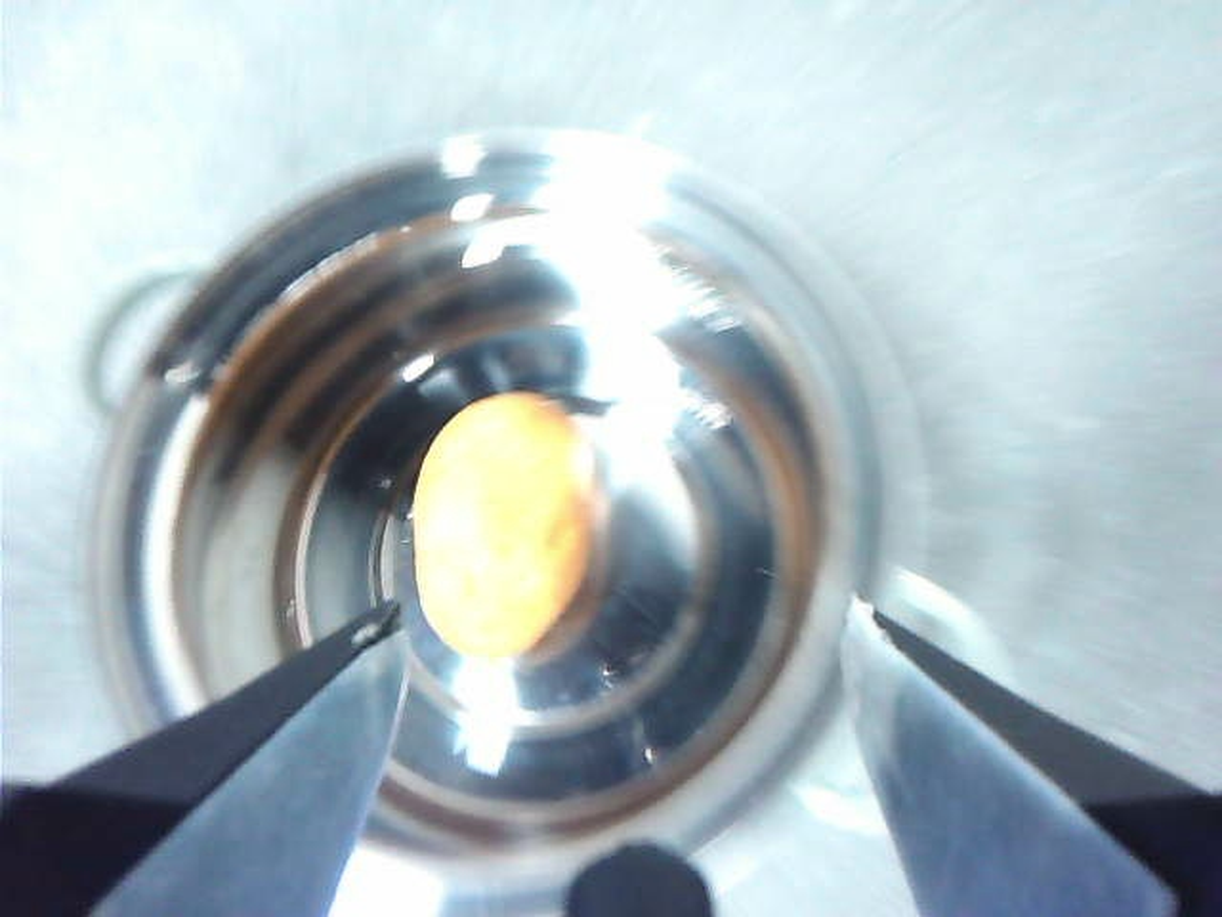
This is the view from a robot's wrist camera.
Q1. Please, the length of the potato at (506, 522)? Tell me briefly.
A1. around 8.6cm

Q2. Grasp planning: width of the potato at (506, 522)? Tell me briefly.
A2. It's about 5.9cm across.

Q3. Let me know the depth of the potato at (506, 522). Tell me briefly.
A3. I'd estimate 26.6cm.

